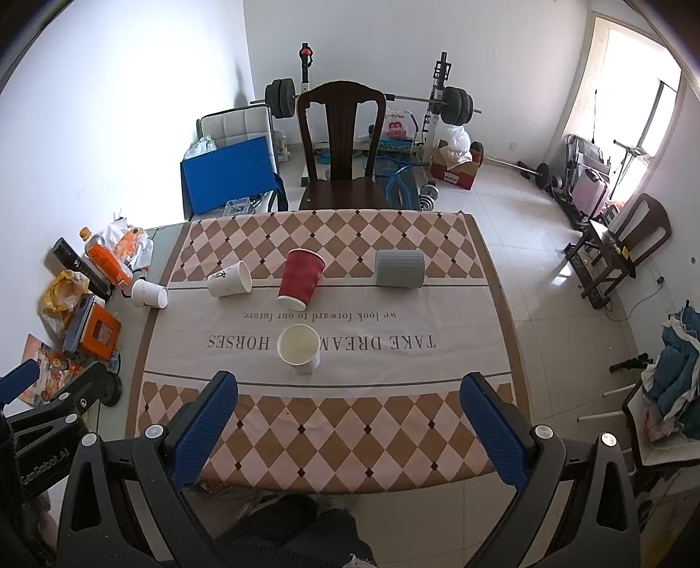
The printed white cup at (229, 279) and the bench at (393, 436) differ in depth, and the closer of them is the bench.
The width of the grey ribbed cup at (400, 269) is 106 mm.
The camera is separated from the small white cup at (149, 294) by 537 mm.
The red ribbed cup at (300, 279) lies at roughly 547 mm from the camera.
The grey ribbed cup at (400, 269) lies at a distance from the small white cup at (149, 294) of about 603 mm.
